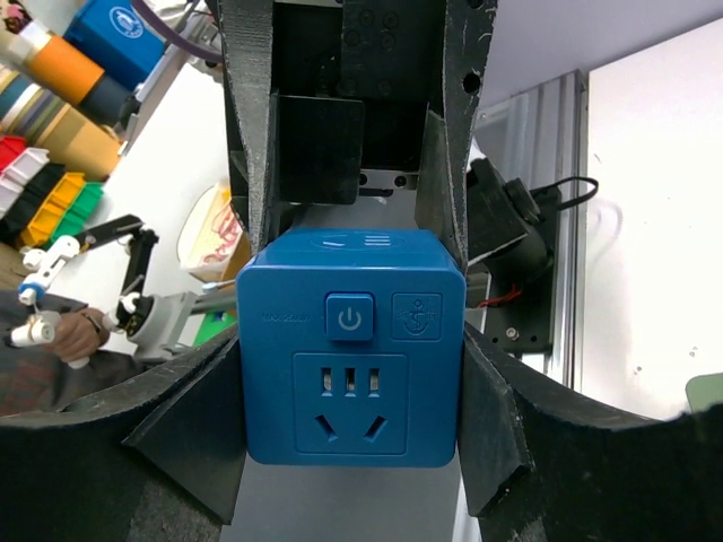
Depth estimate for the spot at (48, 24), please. 2.133 m
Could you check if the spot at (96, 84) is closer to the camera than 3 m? yep
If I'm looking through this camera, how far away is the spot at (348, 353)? 0.113 m
